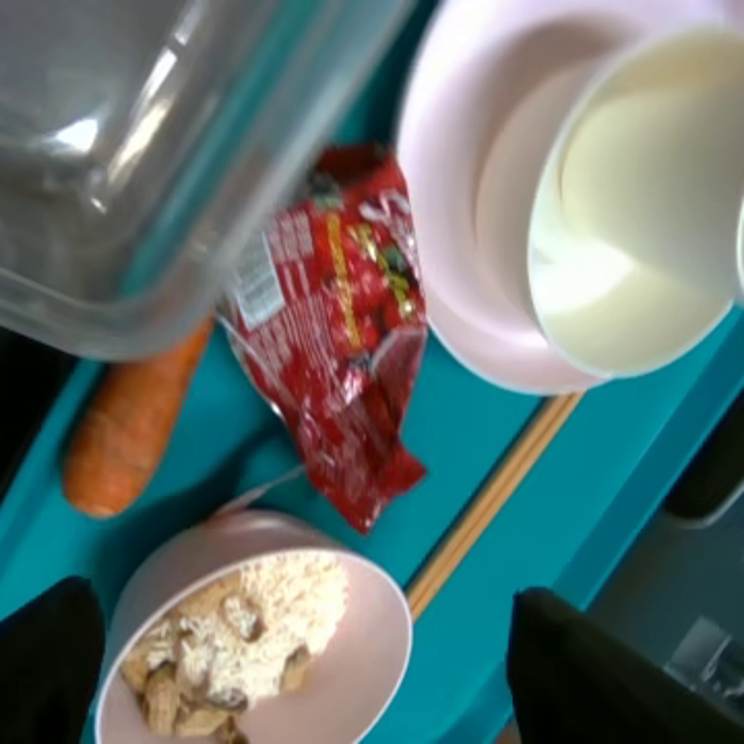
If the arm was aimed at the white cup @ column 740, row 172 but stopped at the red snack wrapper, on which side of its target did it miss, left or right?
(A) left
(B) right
(A)
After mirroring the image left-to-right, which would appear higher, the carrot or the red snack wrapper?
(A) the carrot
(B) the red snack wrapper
(B)
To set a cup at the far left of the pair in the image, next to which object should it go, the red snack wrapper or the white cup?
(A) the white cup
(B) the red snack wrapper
(B)
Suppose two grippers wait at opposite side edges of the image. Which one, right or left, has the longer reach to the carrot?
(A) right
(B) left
(A)
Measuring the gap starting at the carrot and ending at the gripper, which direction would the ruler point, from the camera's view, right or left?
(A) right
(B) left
(A)
